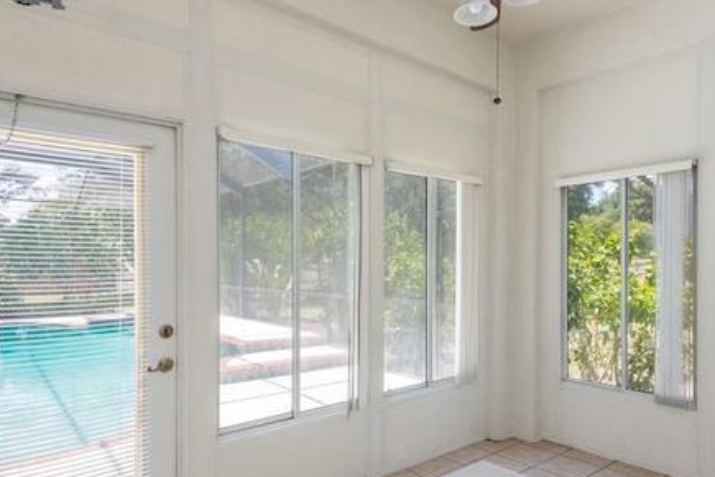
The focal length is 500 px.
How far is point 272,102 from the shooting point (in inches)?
117

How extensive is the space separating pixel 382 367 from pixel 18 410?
2.00 metres

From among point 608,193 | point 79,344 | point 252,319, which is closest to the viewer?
point 79,344

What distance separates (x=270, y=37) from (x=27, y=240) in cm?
163

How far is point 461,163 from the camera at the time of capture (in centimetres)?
393

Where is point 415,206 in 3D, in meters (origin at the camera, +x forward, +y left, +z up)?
(3.74, -0.44, 0.23)

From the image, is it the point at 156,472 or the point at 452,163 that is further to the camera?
the point at 452,163

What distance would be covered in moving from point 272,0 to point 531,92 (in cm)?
227

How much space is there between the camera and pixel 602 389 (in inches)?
144

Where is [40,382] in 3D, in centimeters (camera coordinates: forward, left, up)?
(226, 135, -62)

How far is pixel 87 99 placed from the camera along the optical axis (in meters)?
2.40

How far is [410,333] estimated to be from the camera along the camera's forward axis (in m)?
3.69

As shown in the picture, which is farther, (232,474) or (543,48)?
(543,48)

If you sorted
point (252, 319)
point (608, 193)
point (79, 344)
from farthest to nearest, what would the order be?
point (608, 193) → point (252, 319) → point (79, 344)

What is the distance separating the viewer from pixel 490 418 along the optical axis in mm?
4070

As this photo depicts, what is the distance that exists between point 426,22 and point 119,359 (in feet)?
9.54

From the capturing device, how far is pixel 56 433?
2.28 meters

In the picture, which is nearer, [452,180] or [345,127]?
[345,127]

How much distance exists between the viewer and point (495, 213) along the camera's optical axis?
4.15m

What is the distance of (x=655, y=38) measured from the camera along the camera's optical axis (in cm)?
339

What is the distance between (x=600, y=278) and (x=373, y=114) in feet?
6.98

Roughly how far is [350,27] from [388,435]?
2701mm

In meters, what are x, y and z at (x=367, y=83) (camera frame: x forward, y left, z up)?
(3.40, -0.08, 1.02)
